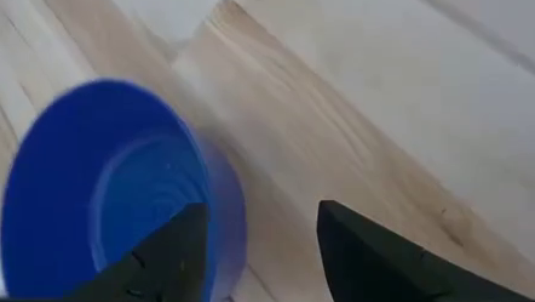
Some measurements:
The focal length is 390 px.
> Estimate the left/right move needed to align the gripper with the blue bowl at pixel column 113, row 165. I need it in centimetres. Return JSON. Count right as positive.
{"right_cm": -7.2}
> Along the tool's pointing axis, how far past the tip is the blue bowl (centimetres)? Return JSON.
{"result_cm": 9.4}
